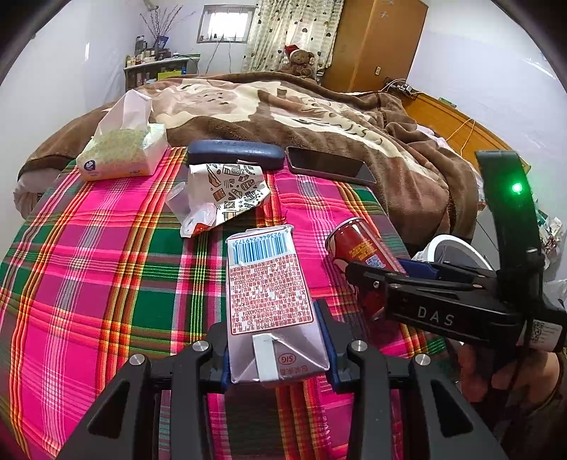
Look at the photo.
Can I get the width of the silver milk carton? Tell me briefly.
38mm wide.
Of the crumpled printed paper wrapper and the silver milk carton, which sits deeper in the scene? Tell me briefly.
The crumpled printed paper wrapper.
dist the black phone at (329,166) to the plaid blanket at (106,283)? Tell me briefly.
Roughly 339mm.
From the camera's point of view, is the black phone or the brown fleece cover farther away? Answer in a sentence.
The brown fleece cover is further.
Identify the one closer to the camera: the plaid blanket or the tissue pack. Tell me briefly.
The plaid blanket, by the look of it.
